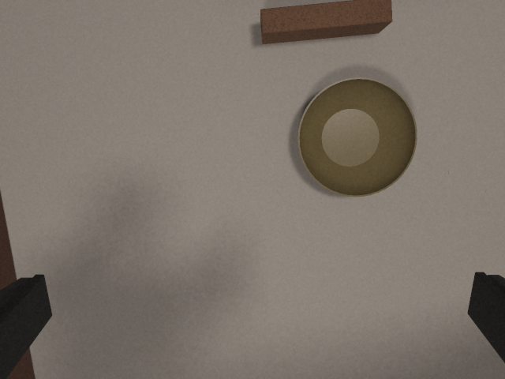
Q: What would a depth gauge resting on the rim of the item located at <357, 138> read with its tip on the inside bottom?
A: ~3.0 cm
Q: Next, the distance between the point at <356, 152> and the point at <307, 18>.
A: ~13.4 cm
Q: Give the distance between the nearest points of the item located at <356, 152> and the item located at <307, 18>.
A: ~4.2 cm
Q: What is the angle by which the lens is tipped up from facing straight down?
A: ~7 deg
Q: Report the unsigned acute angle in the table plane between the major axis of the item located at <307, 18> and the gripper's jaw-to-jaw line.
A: ~4 deg
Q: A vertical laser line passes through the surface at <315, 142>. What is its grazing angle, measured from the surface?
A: ~55 deg
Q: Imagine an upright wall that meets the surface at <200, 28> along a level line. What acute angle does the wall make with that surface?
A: ~90 deg
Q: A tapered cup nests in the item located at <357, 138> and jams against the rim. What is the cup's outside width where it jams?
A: ~10.4 cm
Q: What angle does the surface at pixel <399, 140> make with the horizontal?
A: ~47 deg
